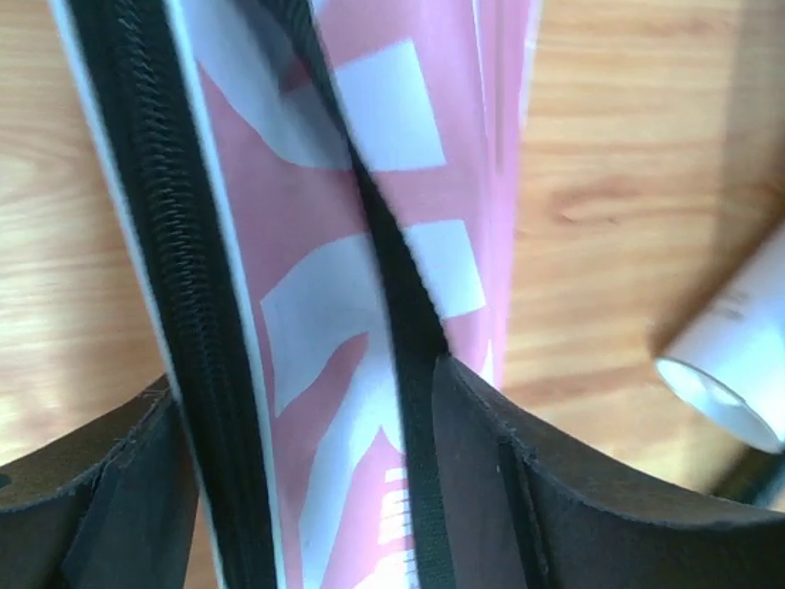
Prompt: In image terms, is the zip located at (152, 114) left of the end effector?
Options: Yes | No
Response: Yes

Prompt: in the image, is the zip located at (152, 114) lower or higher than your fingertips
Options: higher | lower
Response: higher

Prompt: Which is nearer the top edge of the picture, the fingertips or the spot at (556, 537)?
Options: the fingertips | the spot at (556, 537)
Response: the fingertips

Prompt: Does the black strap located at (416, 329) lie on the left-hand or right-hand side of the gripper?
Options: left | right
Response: right

